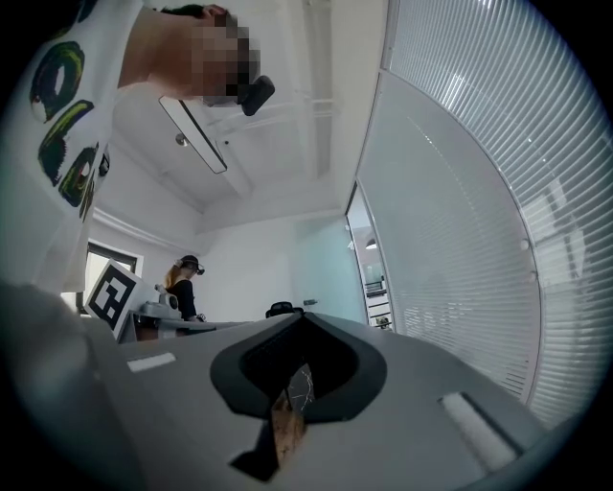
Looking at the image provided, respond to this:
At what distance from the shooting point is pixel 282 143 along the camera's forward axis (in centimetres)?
225.9

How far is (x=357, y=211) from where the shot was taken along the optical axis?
7.734 feet

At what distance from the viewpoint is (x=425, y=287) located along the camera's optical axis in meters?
0.702

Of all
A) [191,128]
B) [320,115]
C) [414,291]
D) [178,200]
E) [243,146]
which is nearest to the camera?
[414,291]

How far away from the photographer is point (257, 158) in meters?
2.447

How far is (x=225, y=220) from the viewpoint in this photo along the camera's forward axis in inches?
109.74

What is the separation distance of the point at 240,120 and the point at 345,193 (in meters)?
1.953

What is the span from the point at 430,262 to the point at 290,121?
2.571m

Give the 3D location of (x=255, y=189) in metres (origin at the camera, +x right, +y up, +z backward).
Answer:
(-1.118, 1.162, -2.994)

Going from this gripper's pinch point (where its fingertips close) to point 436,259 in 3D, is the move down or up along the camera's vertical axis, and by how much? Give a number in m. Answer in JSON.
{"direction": "down", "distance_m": 0.042}

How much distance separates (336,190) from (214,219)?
267.0 centimetres

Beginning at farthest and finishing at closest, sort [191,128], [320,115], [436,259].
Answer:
[320,115] > [191,128] > [436,259]

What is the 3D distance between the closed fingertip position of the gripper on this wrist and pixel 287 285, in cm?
223.1

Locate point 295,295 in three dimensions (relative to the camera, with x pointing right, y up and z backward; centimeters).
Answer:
(-15.9, -84.4, -216.1)

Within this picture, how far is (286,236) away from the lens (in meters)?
2.509

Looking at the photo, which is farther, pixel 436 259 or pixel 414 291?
pixel 414 291

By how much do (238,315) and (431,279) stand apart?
2546 millimetres

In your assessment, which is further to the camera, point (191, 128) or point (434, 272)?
point (191, 128)

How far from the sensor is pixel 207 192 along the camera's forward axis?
2.731 m

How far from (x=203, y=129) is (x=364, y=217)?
302.0 cm

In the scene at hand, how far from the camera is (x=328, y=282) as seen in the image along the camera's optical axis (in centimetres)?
218.9

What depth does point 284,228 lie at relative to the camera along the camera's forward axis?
2.566 meters

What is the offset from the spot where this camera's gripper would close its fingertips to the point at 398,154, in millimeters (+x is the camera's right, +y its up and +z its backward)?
(629, 633, -670)

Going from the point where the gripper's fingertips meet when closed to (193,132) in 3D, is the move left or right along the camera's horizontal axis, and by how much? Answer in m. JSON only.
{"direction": "left", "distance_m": 1.262}

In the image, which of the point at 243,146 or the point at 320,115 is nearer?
the point at 320,115

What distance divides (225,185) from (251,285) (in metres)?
2.129

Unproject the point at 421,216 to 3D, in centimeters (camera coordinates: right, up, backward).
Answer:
(67.5, 14.8, -69.8)
